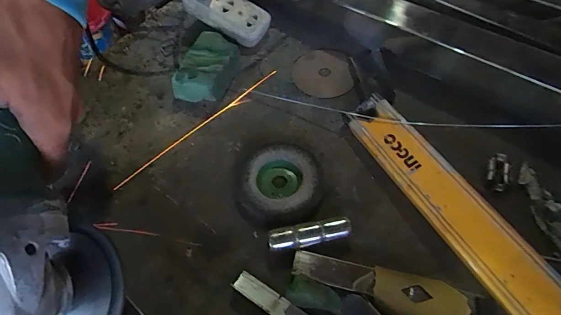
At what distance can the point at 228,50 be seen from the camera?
478 millimetres

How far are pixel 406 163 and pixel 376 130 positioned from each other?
0.049 m

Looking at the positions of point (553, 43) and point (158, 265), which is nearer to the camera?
point (158, 265)

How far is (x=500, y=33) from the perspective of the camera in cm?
40.9

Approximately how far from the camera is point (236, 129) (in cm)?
43.5

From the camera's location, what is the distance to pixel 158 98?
0.470 metres

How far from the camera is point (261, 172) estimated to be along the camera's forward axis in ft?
1.282

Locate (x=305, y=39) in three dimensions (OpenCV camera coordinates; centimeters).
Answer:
(3.6, -16.7, 51.5)

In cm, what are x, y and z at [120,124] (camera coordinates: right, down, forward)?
(-19.7, -4.1, 44.8)

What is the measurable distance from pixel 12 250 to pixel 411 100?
15.95 inches

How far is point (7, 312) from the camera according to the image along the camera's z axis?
0.187m

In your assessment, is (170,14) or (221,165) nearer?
(221,165)

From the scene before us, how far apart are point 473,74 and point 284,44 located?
9.55 inches

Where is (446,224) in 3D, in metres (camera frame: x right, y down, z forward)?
(0.149, 0.061, 0.328)

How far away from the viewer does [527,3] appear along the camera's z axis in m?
0.462

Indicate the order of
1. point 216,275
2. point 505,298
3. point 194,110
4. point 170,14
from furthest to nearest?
point 170,14 > point 194,110 > point 216,275 > point 505,298

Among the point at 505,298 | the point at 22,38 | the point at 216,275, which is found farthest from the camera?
the point at 216,275

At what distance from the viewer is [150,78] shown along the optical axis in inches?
19.41

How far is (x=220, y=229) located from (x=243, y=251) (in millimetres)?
34

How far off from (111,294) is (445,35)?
413mm

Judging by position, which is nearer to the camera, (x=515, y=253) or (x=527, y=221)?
(x=515, y=253)

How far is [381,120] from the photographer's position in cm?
39.5

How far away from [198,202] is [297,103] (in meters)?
0.168
